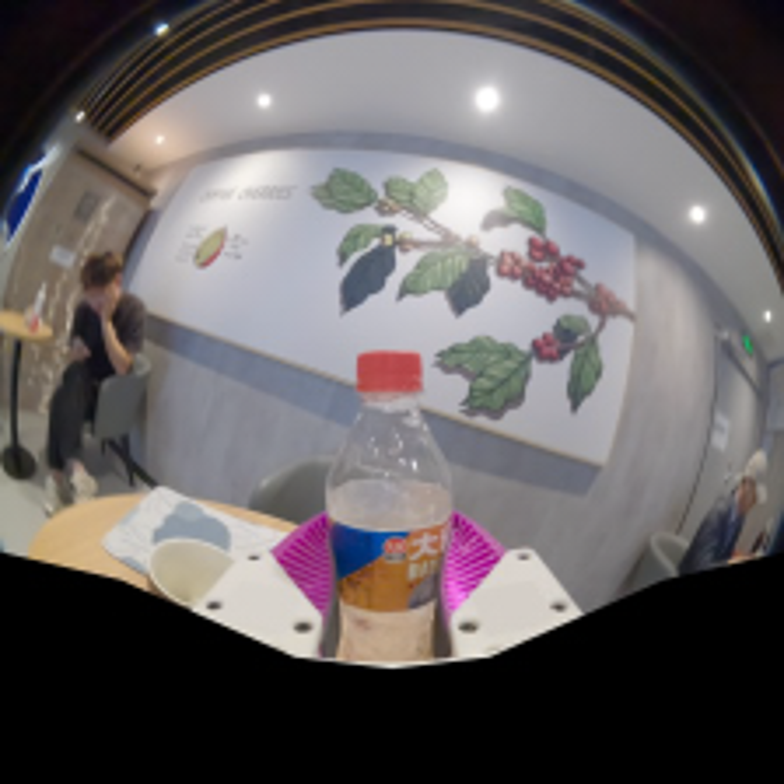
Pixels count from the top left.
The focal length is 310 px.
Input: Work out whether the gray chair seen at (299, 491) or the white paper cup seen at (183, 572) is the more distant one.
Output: The gray chair.
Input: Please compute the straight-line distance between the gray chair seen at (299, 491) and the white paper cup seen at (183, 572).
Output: ~75.9 cm.
